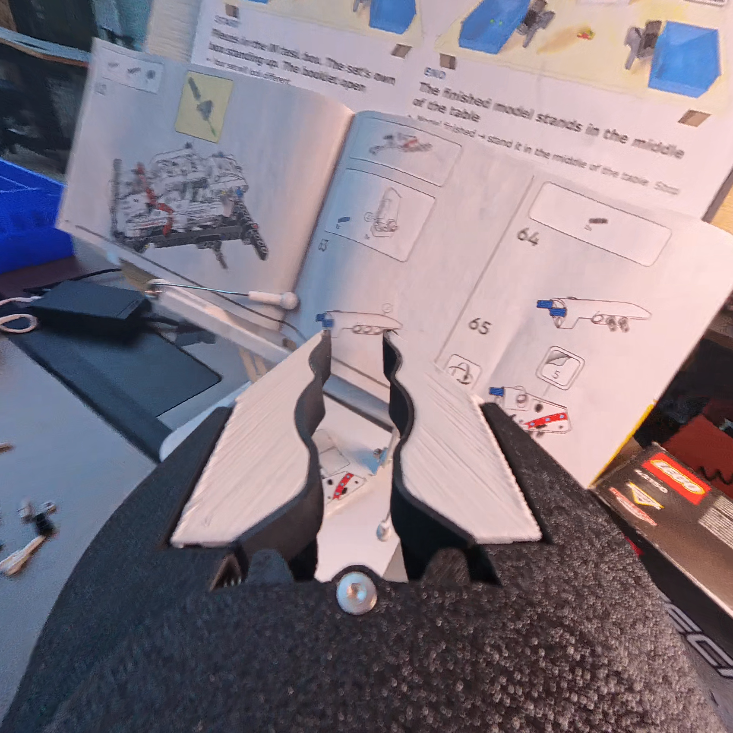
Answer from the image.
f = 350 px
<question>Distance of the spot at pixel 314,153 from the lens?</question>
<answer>18.5 cm</answer>
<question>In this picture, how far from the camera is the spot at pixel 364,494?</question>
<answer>32.2 cm</answer>
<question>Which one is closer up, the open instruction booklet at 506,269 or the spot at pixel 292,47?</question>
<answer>the open instruction booklet at 506,269</answer>
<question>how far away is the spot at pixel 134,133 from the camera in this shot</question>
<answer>22.0 cm</answer>
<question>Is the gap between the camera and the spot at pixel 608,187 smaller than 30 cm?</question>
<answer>yes</answer>
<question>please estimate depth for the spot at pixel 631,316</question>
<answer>15.5 cm</answer>
